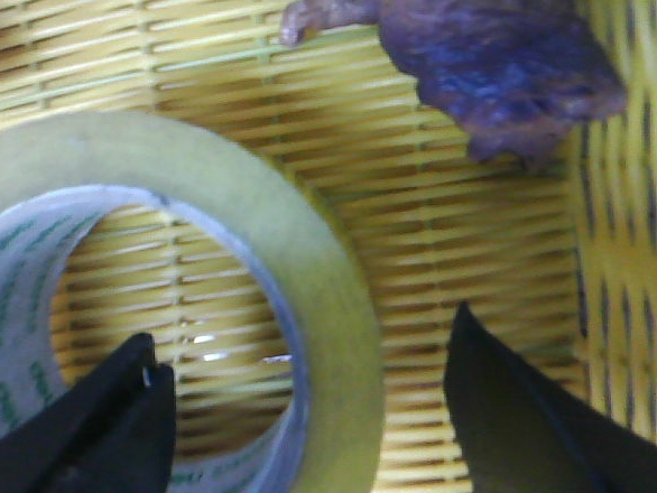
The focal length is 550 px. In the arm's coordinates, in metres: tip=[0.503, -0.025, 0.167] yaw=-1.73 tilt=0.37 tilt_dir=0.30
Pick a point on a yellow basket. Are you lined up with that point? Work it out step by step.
Yellow basket: at (548, 254)
Going straight down, the gripper lands at: (308, 370)
Gap right in the picture ≈ 0.057 m
Gap up in the picture ≈ 0.020 m
Picture right, in the arm's axes = (cos(yaw), sin(yaw)) = (cos(-1.73), sin(-1.73)) = (-0.159, -0.987)
Picture up, in the arm's axes = (-sin(yaw), cos(yaw)) = (0.987, -0.159)
Move = gap right × picture right + gap up × picture up = 0.057 × (-0.159, -0.987) + 0.020 × (0.987, -0.159) = (0.011, -0.059) m
Goal = tip + move = (0.503, -0.025) + (0.011, -0.059) = (0.514, -0.084) m
Distance to move = √(0.011² + (-0.059)²) = 0.060 m
Lined up (within 0.02 m)? 0.060 ≥ 0.02, so no
